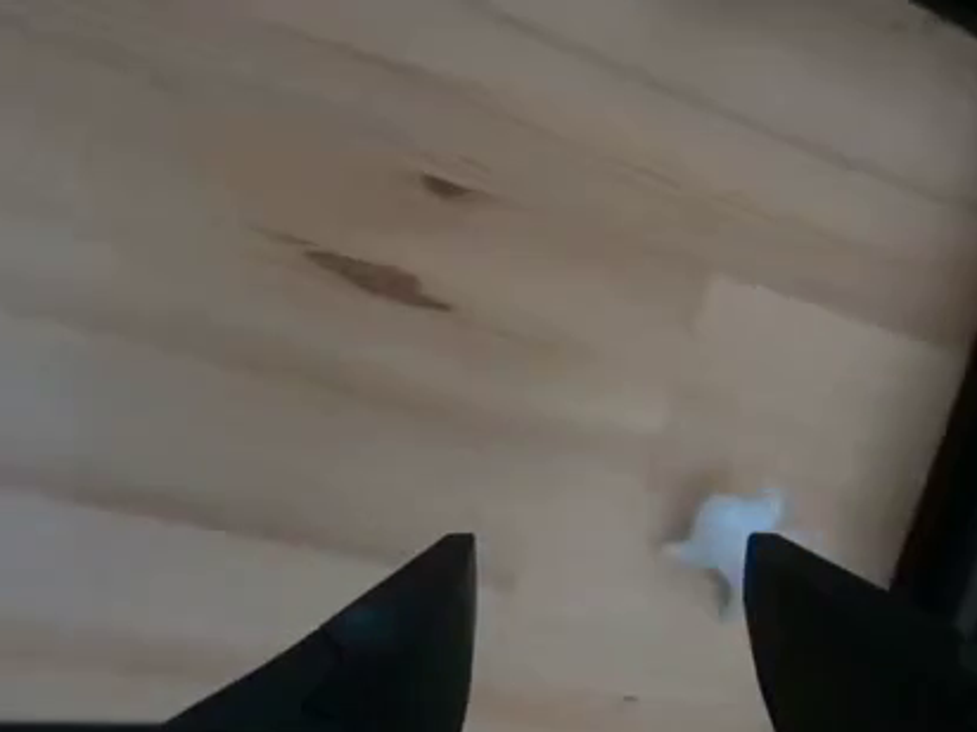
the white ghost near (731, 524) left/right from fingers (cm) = right 3.3
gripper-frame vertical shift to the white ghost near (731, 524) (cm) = down 2.4
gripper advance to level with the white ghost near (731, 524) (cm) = 5.7
